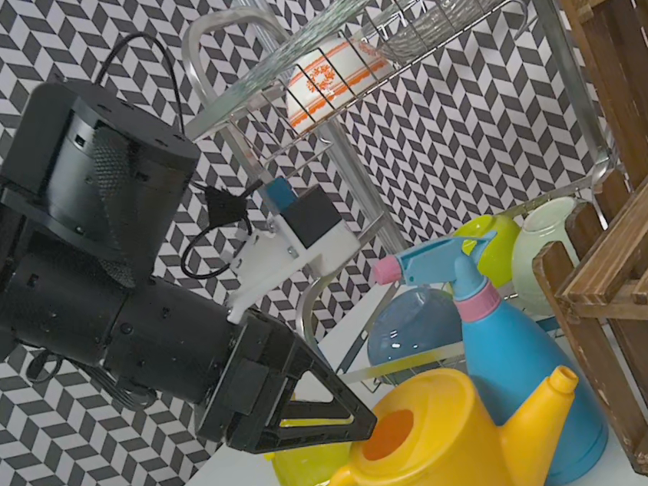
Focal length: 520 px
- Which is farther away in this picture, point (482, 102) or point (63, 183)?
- Point (482, 102)
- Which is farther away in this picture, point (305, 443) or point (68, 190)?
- Point (305, 443)
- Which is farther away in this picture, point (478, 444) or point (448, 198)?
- Point (448, 198)
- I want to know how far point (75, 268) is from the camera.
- About 0.268 m
